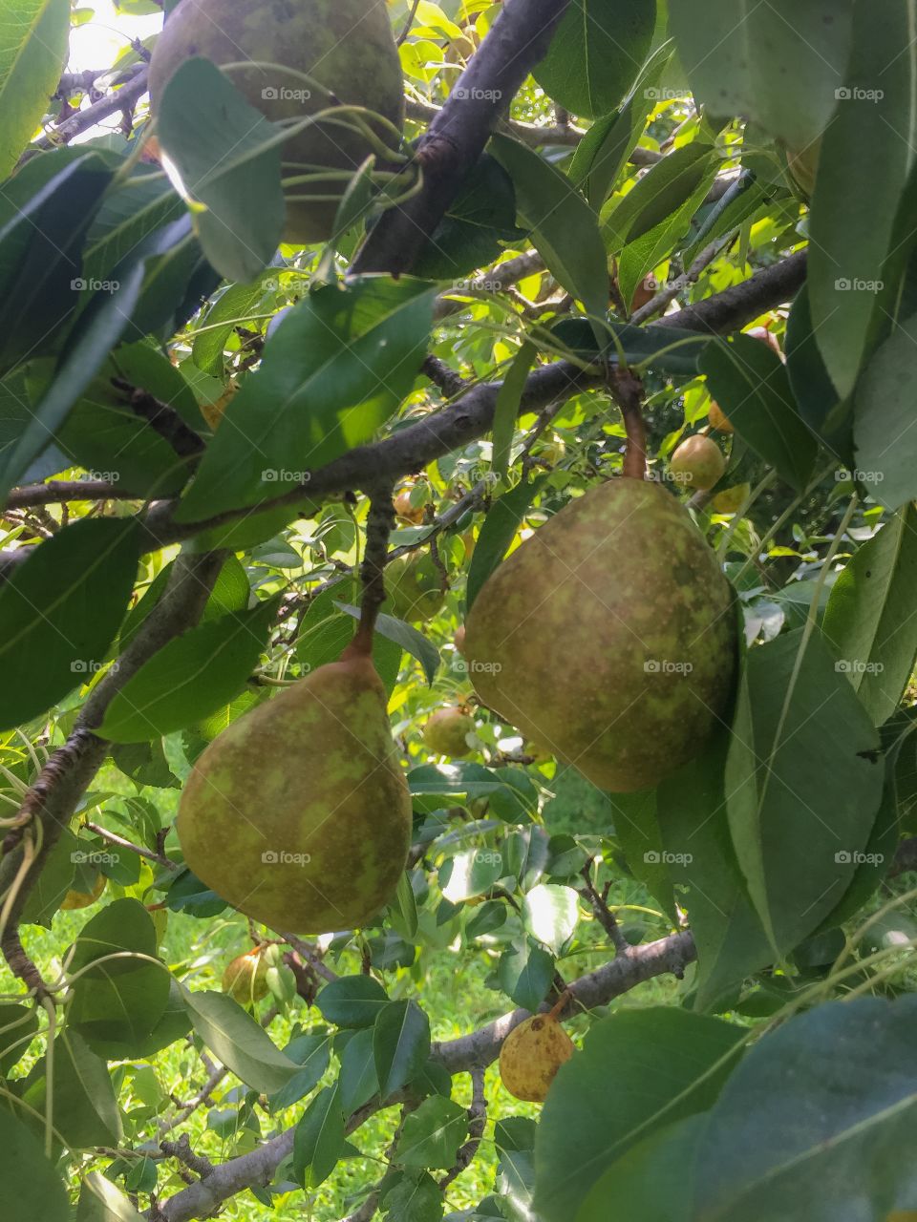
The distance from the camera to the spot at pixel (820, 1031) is 28 cm.
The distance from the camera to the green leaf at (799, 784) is 35 cm.
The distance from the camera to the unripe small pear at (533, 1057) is 65 cm.
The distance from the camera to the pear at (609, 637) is 33 cm.
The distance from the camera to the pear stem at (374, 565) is 39 cm.
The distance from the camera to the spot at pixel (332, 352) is 32 cm.
